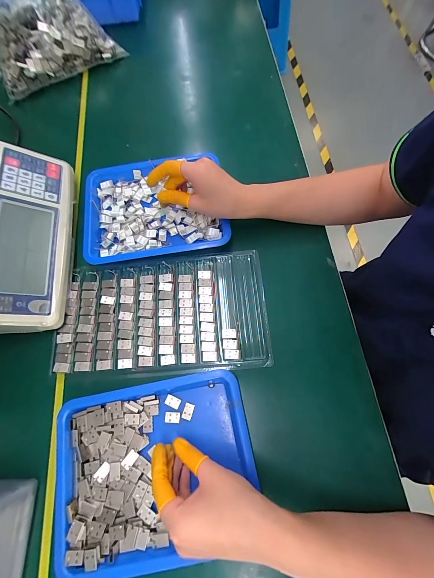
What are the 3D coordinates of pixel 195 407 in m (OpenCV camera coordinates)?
(-0.026, 0.146, 0.318)

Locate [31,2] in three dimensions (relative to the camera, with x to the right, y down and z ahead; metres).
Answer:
(-0.338, -0.522, 0.469)

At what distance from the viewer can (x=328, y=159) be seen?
4.479ft

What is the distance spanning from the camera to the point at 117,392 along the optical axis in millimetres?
310

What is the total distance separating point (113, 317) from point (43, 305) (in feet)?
0.299

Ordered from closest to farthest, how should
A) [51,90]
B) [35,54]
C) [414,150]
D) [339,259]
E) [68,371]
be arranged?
[414,150], [68,371], [35,54], [51,90], [339,259]

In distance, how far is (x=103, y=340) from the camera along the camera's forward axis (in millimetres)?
348

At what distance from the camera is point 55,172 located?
406mm

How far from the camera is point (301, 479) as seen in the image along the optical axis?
0.303m

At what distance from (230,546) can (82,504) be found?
0.567 ft

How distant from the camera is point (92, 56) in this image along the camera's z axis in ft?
1.727

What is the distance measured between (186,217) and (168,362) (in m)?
0.216

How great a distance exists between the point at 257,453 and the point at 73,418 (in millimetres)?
230

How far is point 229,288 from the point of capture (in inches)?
14.38

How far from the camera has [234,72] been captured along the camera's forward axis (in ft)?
1.673

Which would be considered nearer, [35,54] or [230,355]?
[230,355]

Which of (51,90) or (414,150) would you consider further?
(51,90)

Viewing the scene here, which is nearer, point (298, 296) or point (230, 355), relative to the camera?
point (230, 355)

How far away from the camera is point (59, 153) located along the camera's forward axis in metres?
0.609

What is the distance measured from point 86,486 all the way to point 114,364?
132mm

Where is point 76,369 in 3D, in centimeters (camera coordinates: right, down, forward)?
(-18.4, 10.5, 33.7)

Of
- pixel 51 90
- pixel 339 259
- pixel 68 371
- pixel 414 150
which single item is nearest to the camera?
pixel 414 150

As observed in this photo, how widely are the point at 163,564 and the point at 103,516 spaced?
7.8 centimetres
